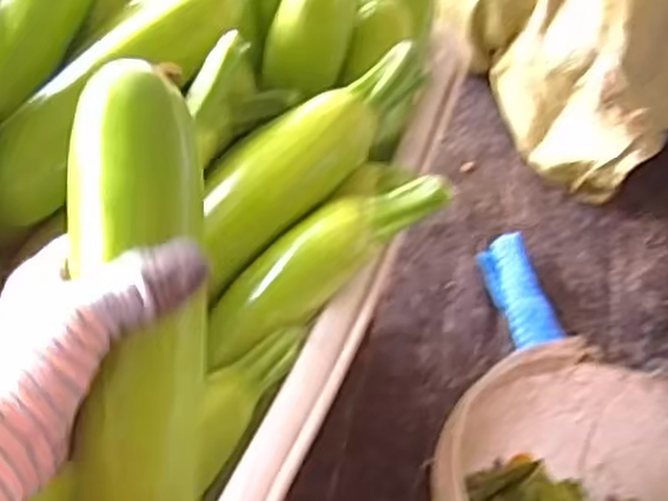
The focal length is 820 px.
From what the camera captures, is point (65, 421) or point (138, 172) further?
point (138, 172)

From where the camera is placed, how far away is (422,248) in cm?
105.9

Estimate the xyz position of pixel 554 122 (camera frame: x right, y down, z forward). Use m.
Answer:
(0.286, -0.169, 1.110)

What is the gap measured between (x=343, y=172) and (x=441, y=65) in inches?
8.93

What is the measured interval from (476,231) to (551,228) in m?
0.116

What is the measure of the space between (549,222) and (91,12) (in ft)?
2.388

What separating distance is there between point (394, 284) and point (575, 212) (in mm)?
290

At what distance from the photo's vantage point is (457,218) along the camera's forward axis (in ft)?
3.519

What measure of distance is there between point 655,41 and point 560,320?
1.242ft

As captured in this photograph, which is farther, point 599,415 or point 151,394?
point 599,415

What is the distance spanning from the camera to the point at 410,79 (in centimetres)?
54.6

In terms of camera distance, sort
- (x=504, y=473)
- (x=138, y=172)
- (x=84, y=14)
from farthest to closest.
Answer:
(x=504, y=473) → (x=84, y=14) → (x=138, y=172)

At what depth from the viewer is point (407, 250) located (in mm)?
1060

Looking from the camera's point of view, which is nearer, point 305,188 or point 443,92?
point 305,188

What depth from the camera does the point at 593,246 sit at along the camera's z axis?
3.581 ft

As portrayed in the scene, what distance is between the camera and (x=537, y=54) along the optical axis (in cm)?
111.0

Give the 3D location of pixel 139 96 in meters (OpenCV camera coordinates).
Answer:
(-0.086, -0.068, 0.352)

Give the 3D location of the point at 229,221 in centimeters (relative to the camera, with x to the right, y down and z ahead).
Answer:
(-6.4, -1.8, 49.2)

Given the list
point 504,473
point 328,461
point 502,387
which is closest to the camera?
point 502,387

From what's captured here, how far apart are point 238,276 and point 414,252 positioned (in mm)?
568

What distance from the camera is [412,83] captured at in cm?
55.0

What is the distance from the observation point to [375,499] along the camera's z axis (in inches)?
31.41

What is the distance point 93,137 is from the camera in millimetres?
351
